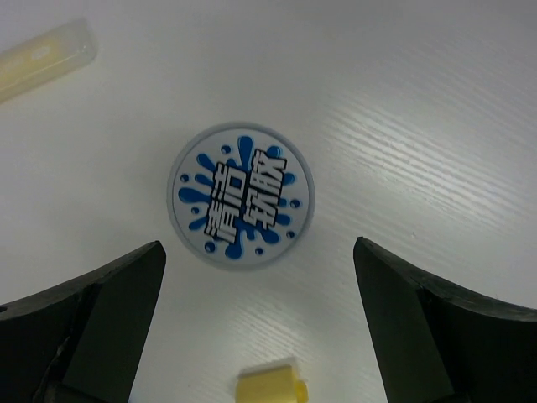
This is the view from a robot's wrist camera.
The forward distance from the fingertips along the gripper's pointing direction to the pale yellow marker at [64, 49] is 118 mm.
